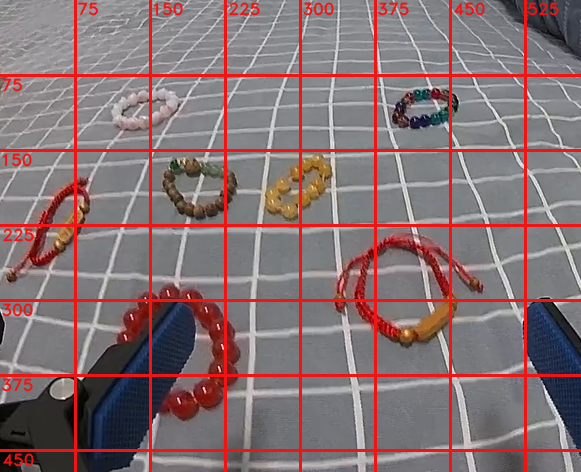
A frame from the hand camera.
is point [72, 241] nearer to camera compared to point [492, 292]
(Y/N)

N

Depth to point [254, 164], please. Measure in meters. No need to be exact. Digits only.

0.30

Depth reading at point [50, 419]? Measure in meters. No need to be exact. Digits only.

0.06

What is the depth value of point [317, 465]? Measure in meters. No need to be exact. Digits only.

0.16

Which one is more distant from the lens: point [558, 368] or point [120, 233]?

point [120, 233]

